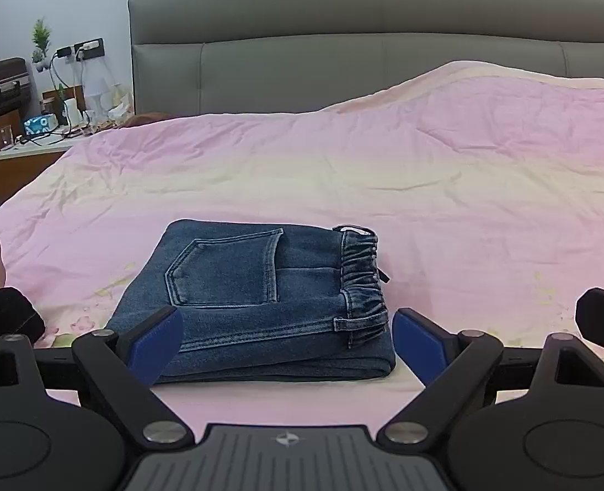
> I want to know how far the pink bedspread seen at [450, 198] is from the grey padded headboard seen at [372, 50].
73.0 cm.
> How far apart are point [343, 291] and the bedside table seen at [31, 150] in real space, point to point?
149.6 cm.
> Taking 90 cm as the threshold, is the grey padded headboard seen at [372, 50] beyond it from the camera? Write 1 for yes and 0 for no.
1
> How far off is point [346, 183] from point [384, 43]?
69.2 cm.
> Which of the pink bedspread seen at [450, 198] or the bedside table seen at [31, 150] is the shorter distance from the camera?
The pink bedspread.
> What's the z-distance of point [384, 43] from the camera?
117.4 cm.
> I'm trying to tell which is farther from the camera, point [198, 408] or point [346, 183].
Point [346, 183].
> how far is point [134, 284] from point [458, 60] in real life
113.8 cm.
